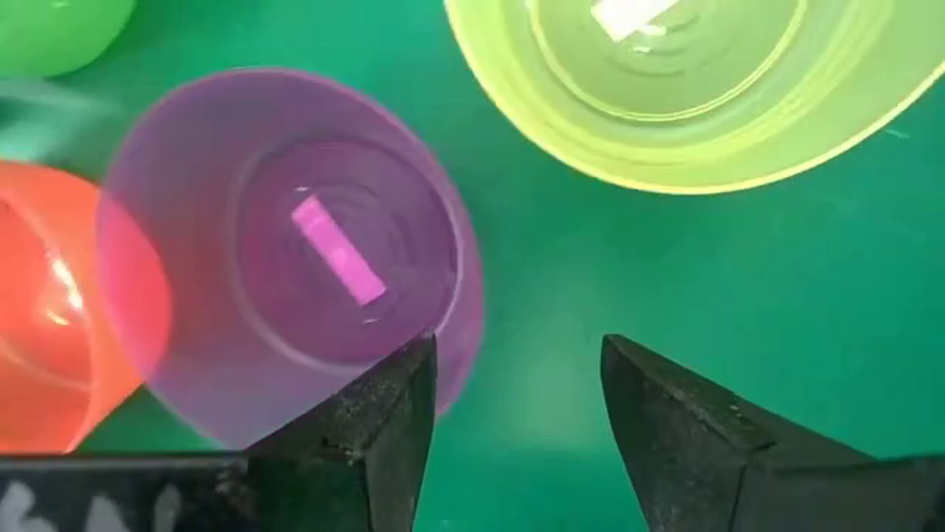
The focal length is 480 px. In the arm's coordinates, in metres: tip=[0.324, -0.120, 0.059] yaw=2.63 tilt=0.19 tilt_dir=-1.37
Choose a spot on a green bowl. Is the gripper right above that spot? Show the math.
Green bowl: pixel (56, 31)
Going straight down, the gripper lands at: (529, 276)
Error right in the picture: about -0.156 m
Error up in the picture: about 0.087 m
Picture right, in the arm's axes = (cos(yaw), sin(yaw)) = (cos(2.63), sin(2.63)) = (-0.872, 0.490)
Picture up, in the arm's axes = (-sin(yaw), cos(yaw)) = (-0.490, -0.872)
Move = error right * picture right + error up * picture up = -0.156 * (-0.872, 0.490) + 0.087 * (-0.490, -0.872) = (0.093, -0.152) m
Target = tip + move = (0.324, -0.120) + (0.093, -0.152) = (0.417, -0.272) m
Distance to move = sqrt(0.093^2 + (-0.152)^2) = 0.178 m
Lined up (within 0.02 m)? 0.178 >= 0.02, so no
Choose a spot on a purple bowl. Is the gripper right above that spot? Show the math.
Purple bowl: pixel (284, 191)
Going straight down, the gripper lands at: (529, 276)
Error right in the picture: about -0.095 m
Error up in the picture: about 0.034 m
Picture right, in the arm's axes = (cos(yaw), sin(yaw)) = (cos(2.63), sin(2.63)) = (-0.872, 0.490)
Picture up, in the arm's axes = (-sin(yaw), cos(yaw)) = (-0.490, -0.872)
Move = error right * picture right + error up * picture up = -0.095 * (-0.872, 0.490) + 0.034 * (-0.490, -0.872) = (0.066, -0.076) m
Target = tip + move = (0.324, -0.120) + (0.066, -0.076) = (0.390, -0.196) m
Distance to move = sqrt(0.066^2 + (-0.076)^2) = 0.101 m
Lined up (within 0.02 m)? 0.101 >= 0.02, so no
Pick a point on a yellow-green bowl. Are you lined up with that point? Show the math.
Yellow-green bowl: pixel (690, 96)
Going straight down, the gripper lands at: (529, 276)
Error right in the picture: about 0.049 m
Error up in the picture: about 0.063 m
Picture right, in the arm's axes = (cos(yaw), sin(yaw)) = (cos(2.63), sin(2.63)) = (-0.872, 0.490)
Picture up, in the arm's axes = (-sin(yaw), cos(yaw)) = (-0.490, -0.872)
Move = error right * picture right + error up * picture up = 0.049 * (-0.872, 0.490) + 0.063 * (-0.490, -0.872) = (-0.074, -0.031) m
Target = tip + move = (0.324, -0.120) + (-0.074, -0.031) = (0.250, -0.151) m
Distance to move = sqrt((-0.074)^2 + (-0.031)^2) = 0.080 m
Lined up (within 0.02 m)? 0.080 >= 0.02, so no
